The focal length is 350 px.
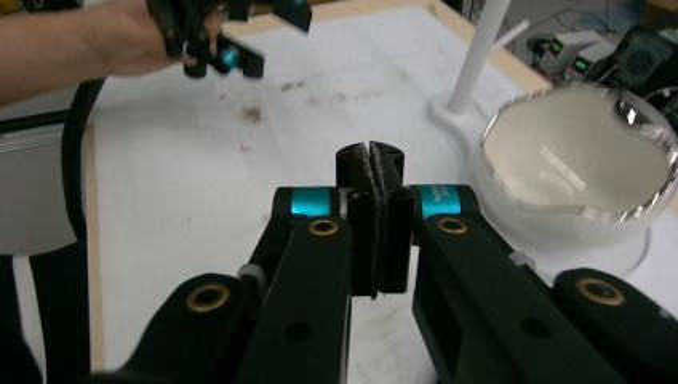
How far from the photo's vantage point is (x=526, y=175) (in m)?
0.319

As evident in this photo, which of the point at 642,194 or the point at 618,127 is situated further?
the point at 618,127

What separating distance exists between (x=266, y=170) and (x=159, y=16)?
157mm

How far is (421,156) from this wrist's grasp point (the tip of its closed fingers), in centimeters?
27.5

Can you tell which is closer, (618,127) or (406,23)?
(618,127)

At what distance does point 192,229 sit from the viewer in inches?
12.16

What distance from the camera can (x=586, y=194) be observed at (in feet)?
0.964

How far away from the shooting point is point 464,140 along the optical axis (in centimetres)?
37.2

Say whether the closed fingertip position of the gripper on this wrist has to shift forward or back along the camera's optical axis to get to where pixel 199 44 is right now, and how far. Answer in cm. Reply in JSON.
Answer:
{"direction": "forward", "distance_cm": 14.4}

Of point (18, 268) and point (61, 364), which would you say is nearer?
point (61, 364)

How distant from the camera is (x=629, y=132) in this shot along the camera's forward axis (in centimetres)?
25.5

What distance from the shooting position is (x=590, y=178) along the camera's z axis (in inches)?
11.67

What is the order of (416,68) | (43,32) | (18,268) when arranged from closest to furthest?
(43,32)
(18,268)
(416,68)

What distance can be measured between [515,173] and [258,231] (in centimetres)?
24.0

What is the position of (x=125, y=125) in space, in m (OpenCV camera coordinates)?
(-0.239, -0.074, 0.387)

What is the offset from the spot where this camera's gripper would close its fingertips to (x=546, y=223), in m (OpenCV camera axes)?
(0.137, 0.016, 0.132)

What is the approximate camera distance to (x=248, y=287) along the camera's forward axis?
64 mm

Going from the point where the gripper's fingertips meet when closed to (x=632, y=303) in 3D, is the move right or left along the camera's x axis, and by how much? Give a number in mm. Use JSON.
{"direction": "right", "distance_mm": 37}

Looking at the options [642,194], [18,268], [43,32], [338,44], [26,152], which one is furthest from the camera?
[26,152]

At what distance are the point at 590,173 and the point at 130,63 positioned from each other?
42.3cm

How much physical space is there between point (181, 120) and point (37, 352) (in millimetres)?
257

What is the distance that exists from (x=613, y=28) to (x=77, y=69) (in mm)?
2445

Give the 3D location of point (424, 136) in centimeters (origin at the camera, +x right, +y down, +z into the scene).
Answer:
(9.6, -6.1, 39.0)

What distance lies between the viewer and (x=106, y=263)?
0.943 ft

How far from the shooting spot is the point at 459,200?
0.092 m

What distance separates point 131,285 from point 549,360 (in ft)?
1.007

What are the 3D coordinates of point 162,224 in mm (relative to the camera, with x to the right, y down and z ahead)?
(-158, 30, 311)
